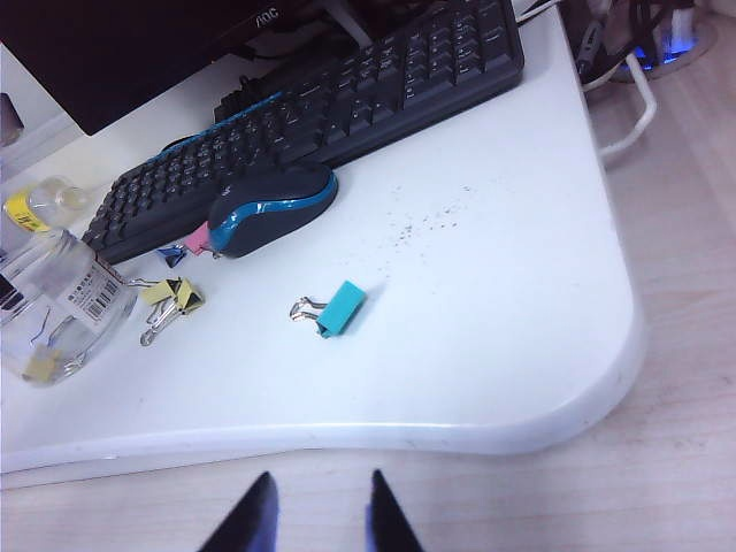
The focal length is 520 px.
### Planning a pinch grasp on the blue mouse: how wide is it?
0.045 m

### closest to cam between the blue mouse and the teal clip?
the teal clip

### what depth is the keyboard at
0.360 m

